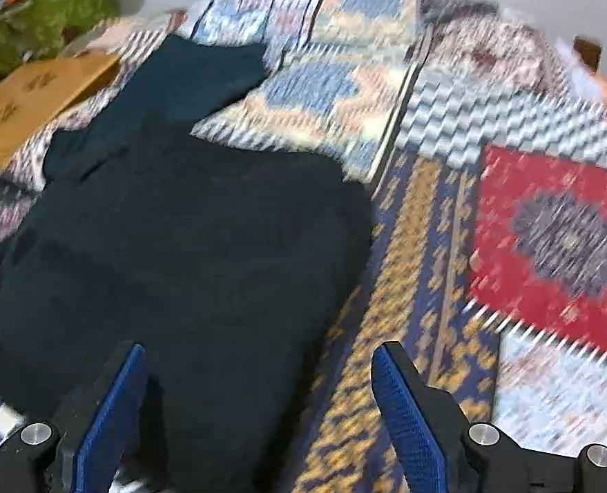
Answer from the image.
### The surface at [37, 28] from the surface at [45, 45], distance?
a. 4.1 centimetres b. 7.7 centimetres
b

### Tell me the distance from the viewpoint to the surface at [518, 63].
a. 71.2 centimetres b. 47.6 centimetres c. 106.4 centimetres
b

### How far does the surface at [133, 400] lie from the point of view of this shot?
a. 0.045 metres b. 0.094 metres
b

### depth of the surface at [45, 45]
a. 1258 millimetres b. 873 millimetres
a

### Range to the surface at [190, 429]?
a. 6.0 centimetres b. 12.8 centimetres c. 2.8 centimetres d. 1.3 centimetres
b

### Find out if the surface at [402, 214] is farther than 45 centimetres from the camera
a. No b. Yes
a

